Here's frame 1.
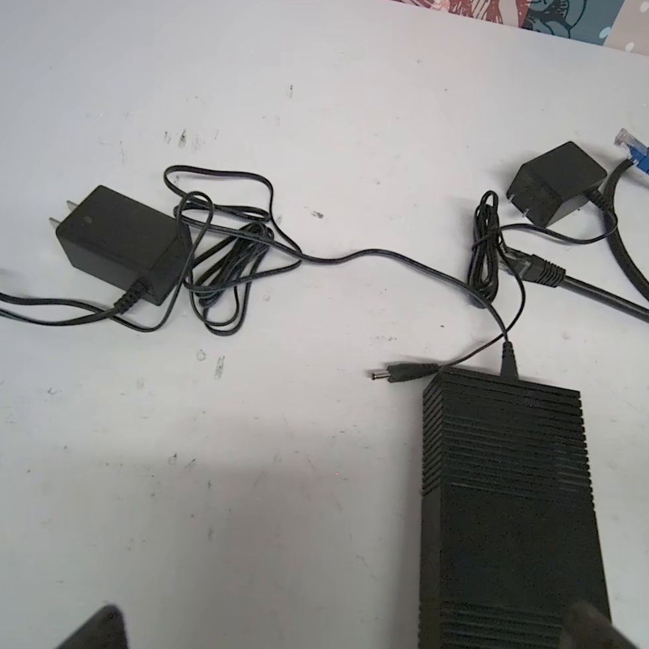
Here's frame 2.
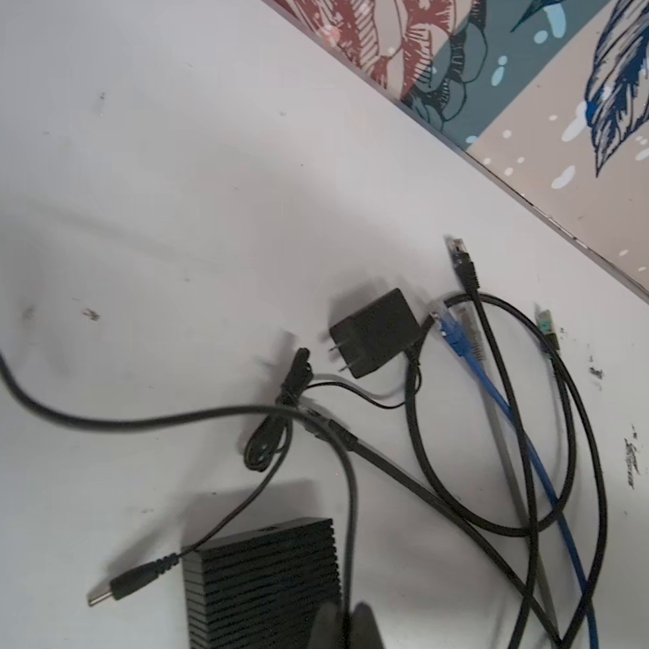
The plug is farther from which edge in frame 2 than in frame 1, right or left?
left

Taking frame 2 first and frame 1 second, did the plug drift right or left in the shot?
left

